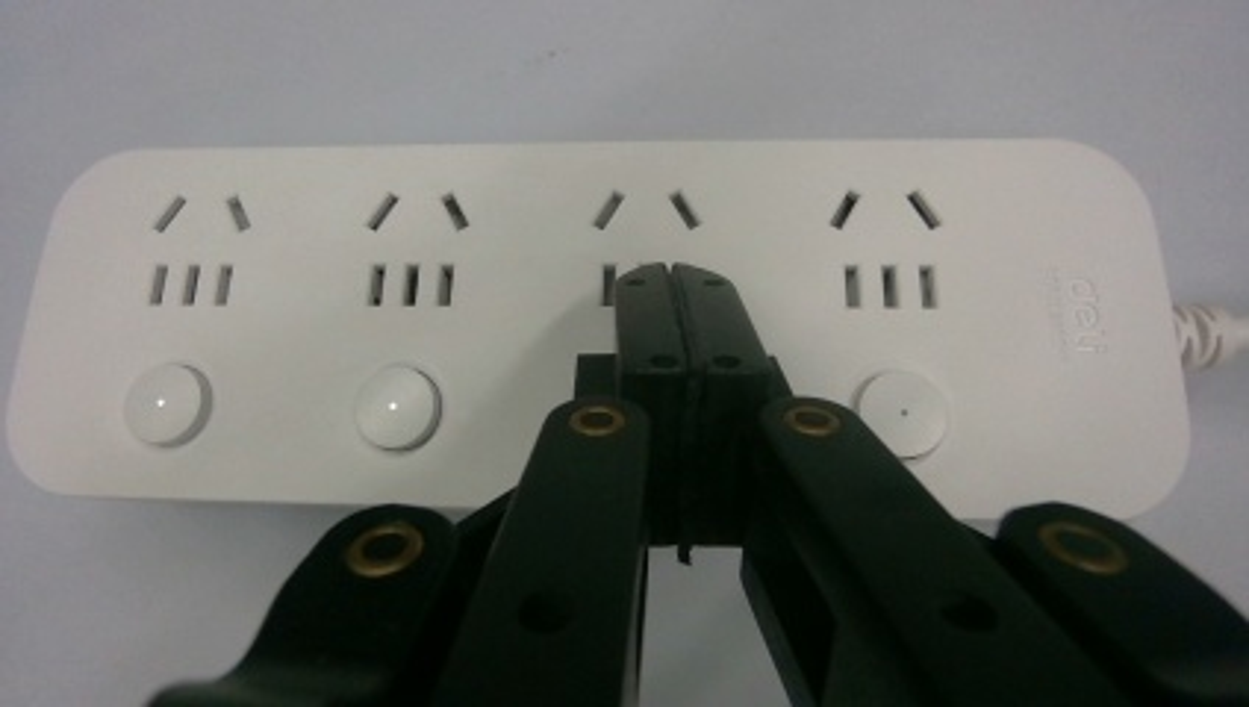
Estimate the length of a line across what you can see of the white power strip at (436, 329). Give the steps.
True size ~ 20.5 cm
Endpoints: (27, 329), (1173, 329)
Size in the image = 1173 - 27 = 1146 px
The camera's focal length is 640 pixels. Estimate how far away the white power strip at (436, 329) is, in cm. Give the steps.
Distance = focal length * true size / size in the image = 640 * 20.5 / 1146 = 11.4 cm
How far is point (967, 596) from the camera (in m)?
0.049
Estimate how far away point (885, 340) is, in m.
0.110
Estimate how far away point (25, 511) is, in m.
0.144
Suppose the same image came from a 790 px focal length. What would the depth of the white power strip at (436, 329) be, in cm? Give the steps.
Distance = focal length * true size / size in the image = 790 * 20.5 / 1146 = 14.1 cm
